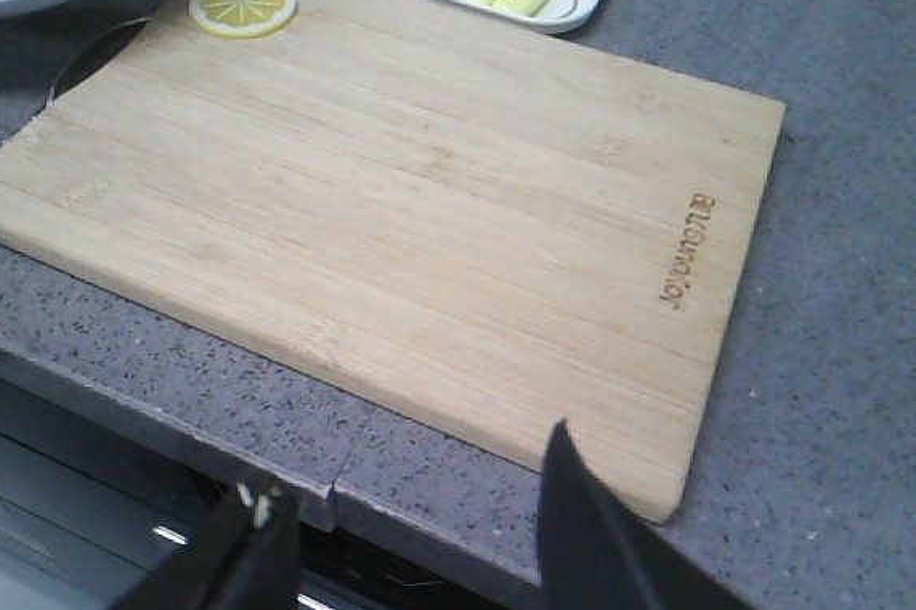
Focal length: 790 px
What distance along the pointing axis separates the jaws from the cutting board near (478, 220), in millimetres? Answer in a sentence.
The gripper's remaining advance to be level with the cutting board near (478, 220) is 241 millimetres.
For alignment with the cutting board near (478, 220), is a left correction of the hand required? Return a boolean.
false
